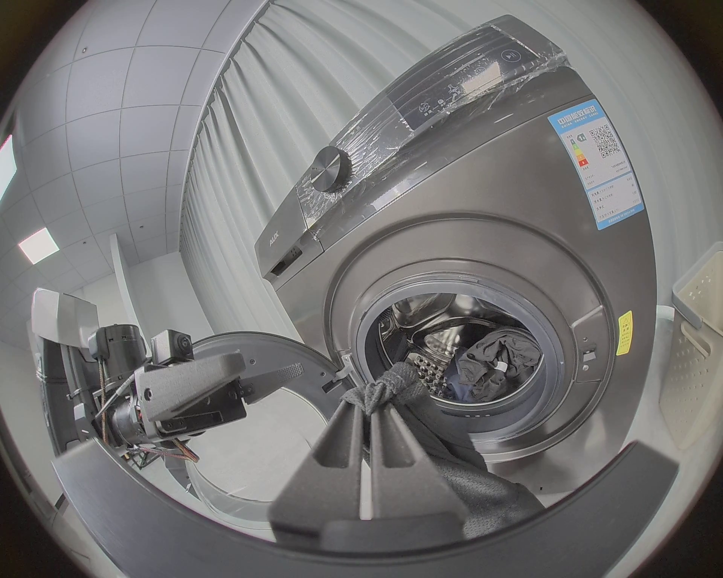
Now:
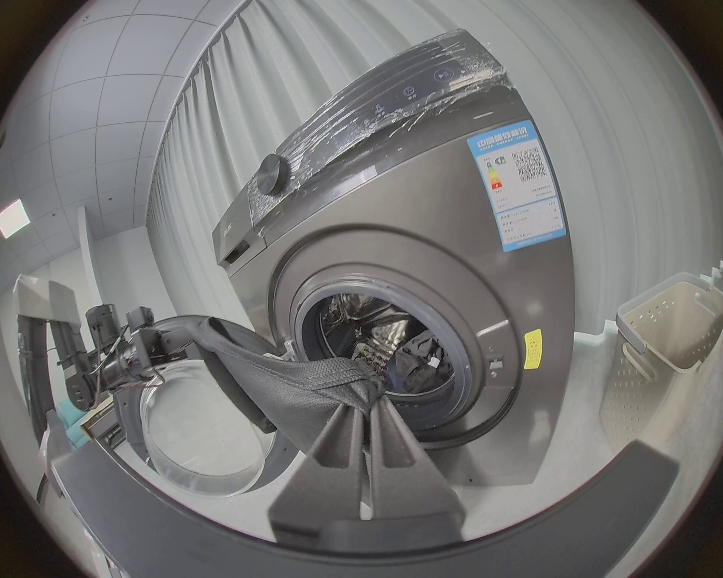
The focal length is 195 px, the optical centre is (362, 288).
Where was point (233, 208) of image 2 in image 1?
[279, 215]
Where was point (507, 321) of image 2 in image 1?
[602, 305]
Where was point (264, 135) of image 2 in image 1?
[291, 154]
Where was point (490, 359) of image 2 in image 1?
[584, 351]
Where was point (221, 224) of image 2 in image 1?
[265, 234]
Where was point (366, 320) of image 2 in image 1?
[418, 329]
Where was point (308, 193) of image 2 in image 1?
[376, 184]
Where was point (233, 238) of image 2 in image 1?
[281, 246]
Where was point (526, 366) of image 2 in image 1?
[618, 352]
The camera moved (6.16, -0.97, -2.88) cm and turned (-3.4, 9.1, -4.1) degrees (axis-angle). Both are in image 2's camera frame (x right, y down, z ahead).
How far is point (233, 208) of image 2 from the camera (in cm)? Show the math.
Same point in image 1: (279, 215)
Lens distortion: too large to triangulate
Estimated depth ≈ 31.9 cm
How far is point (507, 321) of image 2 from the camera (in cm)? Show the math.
Same point in image 1: (602, 305)
Lens distortion: too large to triangulate
Estimated depth ≈ 18.4 cm
